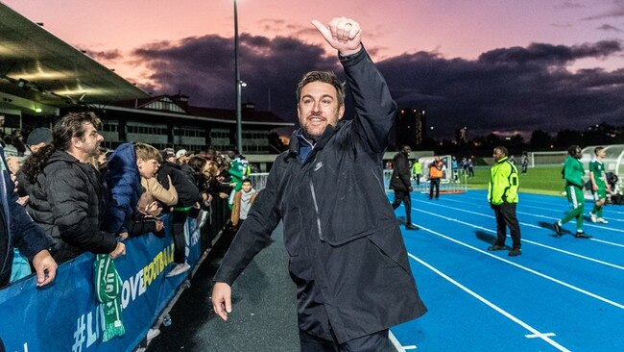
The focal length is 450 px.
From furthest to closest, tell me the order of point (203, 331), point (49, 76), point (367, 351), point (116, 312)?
point (49, 76) > point (203, 331) > point (116, 312) > point (367, 351)

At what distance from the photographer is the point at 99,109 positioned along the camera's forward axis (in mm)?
27000

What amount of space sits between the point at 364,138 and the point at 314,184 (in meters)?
0.31

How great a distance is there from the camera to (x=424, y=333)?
4.93 m

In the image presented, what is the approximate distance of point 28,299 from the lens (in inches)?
99.7

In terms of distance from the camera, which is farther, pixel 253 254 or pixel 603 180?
pixel 603 180

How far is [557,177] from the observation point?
118 ft

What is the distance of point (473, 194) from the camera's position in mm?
23547

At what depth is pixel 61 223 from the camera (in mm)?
3322

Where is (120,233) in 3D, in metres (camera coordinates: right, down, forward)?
(-1.81, 0.54, 4.22)

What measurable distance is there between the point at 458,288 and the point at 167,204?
14.4ft

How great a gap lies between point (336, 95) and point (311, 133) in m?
0.23

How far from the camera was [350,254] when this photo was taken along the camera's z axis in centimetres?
196

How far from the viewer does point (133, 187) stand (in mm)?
4555

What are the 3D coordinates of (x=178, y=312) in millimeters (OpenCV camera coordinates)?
(-1727, 1752, 5754)

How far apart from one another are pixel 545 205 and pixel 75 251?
17.7 m

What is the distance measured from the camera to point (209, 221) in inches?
400

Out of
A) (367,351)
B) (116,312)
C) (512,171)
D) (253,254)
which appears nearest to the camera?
(367,351)

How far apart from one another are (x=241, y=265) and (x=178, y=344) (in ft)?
9.31

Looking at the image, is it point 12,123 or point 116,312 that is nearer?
point 116,312

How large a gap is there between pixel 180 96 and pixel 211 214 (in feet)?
169

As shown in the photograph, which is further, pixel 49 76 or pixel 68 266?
pixel 49 76

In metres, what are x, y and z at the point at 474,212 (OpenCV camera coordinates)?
(5.92, 1.31, 16.23)
